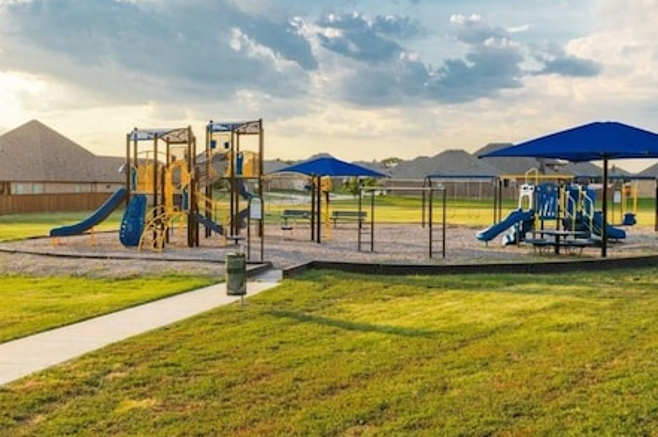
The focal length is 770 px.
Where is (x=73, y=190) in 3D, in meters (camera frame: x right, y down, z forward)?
(-20.19, -2.27, 61.63)

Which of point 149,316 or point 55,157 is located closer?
point 149,316

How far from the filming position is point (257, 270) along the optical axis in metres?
15.2

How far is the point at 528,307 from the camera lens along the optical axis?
432 inches

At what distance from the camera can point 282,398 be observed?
6.63 metres

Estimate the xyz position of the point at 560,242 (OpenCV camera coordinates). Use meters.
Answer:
(5.76, 0.60, 19.00)

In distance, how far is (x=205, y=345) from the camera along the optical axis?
28.8ft

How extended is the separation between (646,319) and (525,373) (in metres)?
3.39

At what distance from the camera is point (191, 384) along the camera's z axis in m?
7.16

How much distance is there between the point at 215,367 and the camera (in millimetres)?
7769

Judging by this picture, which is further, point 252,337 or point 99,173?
point 99,173

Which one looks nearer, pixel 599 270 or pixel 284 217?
pixel 599 270

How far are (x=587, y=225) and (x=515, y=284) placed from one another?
7487 millimetres

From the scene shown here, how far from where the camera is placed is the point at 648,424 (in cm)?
568

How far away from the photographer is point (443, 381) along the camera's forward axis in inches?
278

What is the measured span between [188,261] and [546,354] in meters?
10.5

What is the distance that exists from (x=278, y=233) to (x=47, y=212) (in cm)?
2843

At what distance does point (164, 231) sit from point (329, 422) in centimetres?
1538

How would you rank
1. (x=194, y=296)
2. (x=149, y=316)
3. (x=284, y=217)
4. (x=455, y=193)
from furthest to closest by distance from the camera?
(x=455, y=193)
(x=284, y=217)
(x=194, y=296)
(x=149, y=316)

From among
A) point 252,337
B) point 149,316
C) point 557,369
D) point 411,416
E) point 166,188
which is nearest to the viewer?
point 411,416

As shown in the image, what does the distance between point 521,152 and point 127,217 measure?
34.3 feet

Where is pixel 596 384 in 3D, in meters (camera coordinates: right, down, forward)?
(2.35, 1.46, 6.76)

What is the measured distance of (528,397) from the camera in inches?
253
